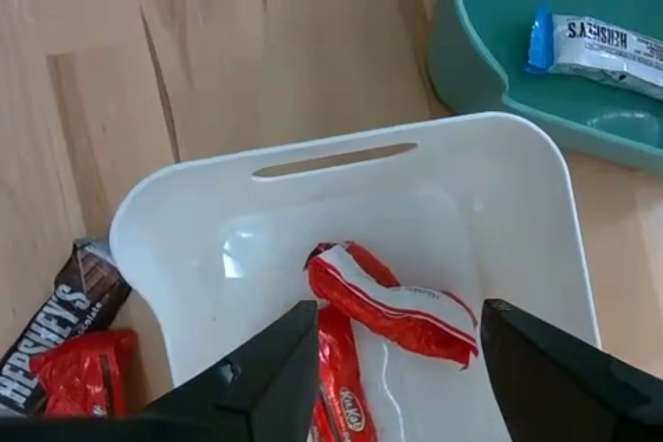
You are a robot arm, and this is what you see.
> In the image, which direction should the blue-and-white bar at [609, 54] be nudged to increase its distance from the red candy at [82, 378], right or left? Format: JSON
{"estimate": "right"}
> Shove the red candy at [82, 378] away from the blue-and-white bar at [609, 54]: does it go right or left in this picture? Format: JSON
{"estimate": "left"}
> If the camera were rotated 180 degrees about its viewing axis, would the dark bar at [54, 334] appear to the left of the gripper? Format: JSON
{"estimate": "no"}
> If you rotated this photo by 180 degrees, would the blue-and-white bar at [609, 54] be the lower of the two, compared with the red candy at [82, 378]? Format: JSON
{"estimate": "yes"}
